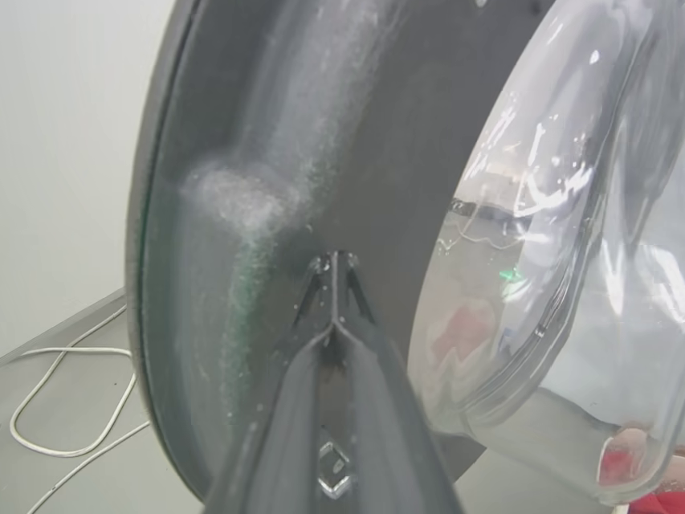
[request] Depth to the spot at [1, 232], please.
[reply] Roughly 81.7cm from the viewpoint.
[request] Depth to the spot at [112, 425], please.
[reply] Roughly 80.5cm from the viewpoint.
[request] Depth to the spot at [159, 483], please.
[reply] Roughly 67.7cm from the viewpoint.
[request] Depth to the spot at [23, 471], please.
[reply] Roughly 72.8cm from the viewpoint.
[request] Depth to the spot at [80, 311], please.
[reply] Roughly 103.3cm from the viewpoint.
